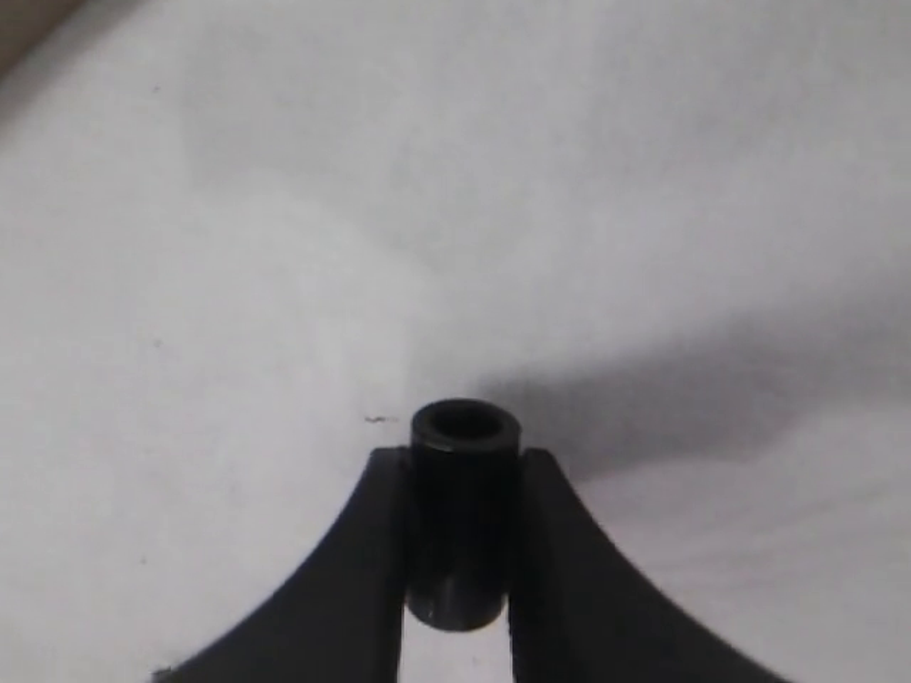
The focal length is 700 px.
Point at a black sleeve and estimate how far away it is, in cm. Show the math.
Position in the image: (461, 532)
Edges: (462, 631), (465, 399)
Size in the image = √((465 - 462)² + (631 - 399)²) = 232 px
True size ≈ 3.7 cm
Distance = focal length × true size / size in the image = 700 × 3.7 / 232 = 11.2 cm
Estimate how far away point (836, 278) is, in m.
0.11
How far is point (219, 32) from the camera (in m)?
0.12
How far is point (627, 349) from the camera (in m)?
0.12
